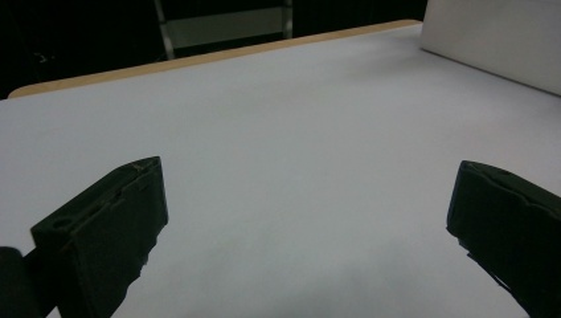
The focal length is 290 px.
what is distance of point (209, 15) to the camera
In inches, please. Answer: About 64.9 in.
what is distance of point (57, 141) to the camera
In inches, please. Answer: About 10.6 in.
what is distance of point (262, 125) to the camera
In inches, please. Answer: About 11.4 in.
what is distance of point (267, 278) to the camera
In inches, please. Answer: About 6.4 in.
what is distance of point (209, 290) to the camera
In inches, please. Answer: About 6.2 in.
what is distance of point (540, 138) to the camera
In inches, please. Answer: About 10.6 in.
